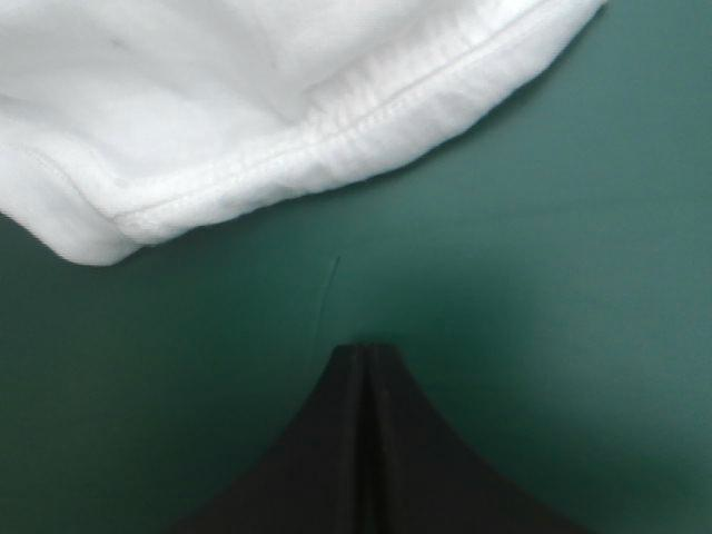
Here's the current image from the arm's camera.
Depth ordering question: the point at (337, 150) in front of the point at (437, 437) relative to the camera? No
